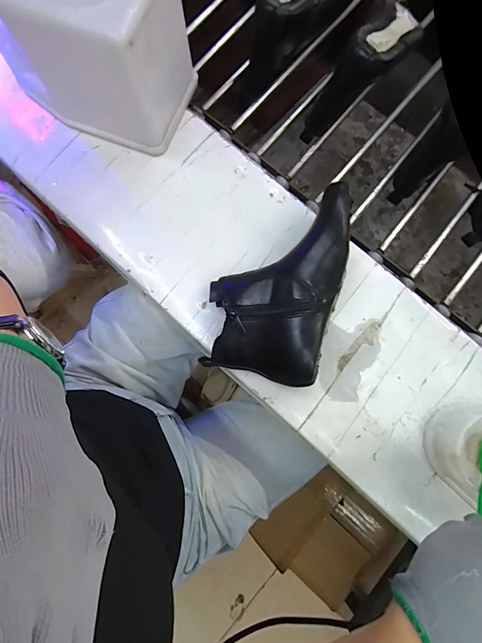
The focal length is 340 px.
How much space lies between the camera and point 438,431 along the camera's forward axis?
390 mm

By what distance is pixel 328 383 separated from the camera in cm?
42.2

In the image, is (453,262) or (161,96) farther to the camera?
(453,262)

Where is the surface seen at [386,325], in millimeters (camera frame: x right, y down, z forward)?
(185, 5, 435)

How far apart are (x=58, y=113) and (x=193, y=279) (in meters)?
0.298

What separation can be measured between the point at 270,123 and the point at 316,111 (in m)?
0.079

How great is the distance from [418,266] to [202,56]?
1.556 feet

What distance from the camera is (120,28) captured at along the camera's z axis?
0.319 metres

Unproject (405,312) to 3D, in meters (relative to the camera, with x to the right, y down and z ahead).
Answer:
(0.210, -0.012, 0.438)

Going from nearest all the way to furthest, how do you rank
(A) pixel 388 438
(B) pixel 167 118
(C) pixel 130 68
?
(C) pixel 130 68 < (A) pixel 388 438 < (B) pixel 167 118

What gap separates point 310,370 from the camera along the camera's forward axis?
1.198ft

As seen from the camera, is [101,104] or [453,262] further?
[453,262]

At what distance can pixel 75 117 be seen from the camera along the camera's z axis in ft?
1.496

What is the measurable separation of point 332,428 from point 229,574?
0.965 metres

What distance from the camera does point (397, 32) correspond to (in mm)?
463

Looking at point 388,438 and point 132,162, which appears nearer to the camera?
point 388,438

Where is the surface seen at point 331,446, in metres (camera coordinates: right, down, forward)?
(0.108, 0.150, 0.412)

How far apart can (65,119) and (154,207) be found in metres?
0.177

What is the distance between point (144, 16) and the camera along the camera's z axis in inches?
13.03

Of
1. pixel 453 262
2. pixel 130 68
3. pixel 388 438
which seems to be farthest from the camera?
pixel 453 262

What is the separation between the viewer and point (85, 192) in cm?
46.8

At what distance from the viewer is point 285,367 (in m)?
0.374

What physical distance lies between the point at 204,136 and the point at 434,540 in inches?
20.43
